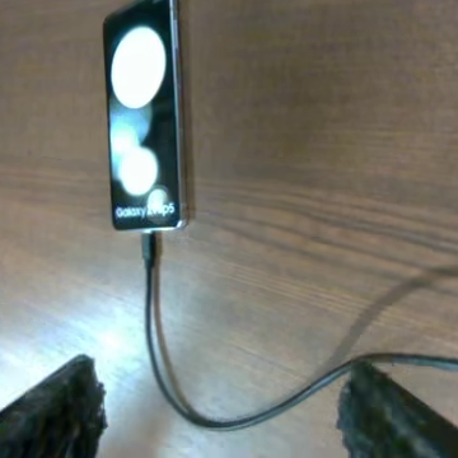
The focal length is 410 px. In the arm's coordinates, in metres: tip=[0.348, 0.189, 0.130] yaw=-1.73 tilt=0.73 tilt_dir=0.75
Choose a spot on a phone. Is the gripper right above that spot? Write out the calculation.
Phone: pixel (143, 61)
Where the gripper would land: (386, 295)
Error right in the image ≈ -0.167 m
Error up in the image ≈ 0.153 m
Image right, in the arm's axes = (cos(yaw), sin(yaw)) = (cos(-1.73), sin(-1.73)) = (-0.159, -0.987)
Image up, in the arm's axes = (-sin(yaw), cos(yaw)) = (0.987, -0.159)
Move = error right × image right + error up × image up = -0.167 × (-0.159, -0.987) + 0.153 × (0.987, -0.159) = (0.178, 0.141) m
New position = tip + move = (0.348, 0.189) + (0.178, 0.141) = (0.526, 0.330) m
Distance to move = √(0.178² + 0.141²) = 0.227 m
Lined up (within 0.02 m)? 0.227 ≥ 0.02, so no
